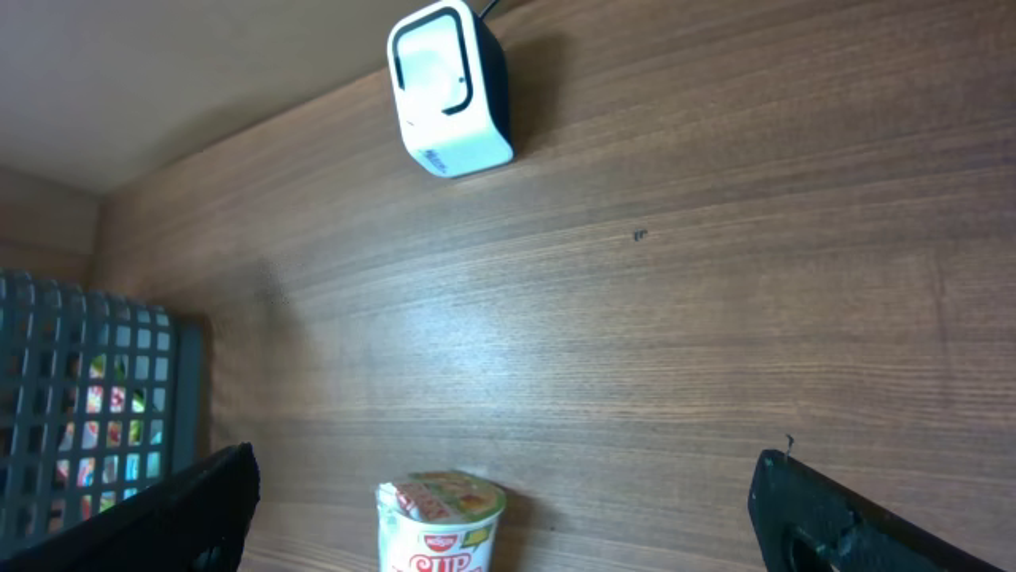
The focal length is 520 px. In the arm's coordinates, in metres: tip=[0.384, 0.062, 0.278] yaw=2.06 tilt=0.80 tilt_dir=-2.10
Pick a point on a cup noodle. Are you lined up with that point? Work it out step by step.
Cup noodle: at (438, 507)
Spot straight below the gripper: (710, 422)
Offset right in the picture ≈ -0.180 m
Offset up in the picture ≈ -0.061 m
Picture right, in the arm's axes = (cos(yaw), sin(yaw)) = (cos(2.06), sin(2.06)) = (-0.470, 0.883)
Picture up, in the arm's axes = (-sin(yaw), cos(yaw)) = (-0.883, -0.470)
Move = offset right · picture right + offset up · picture up = -0.180 · (-0.470, 0.883) + (-0.061) · (-0.883, -0.470) = (0.138, -0.130) m
New position = tip + move = (0.384, 0.062) + (0.138, -0.130) = (0.522, -0.068) m
Distance to move = √(0.138² + (-0.130)²) = 0.190 m
Lined up (within 0.02 m)? 0.190 ≥ 0.02, so no
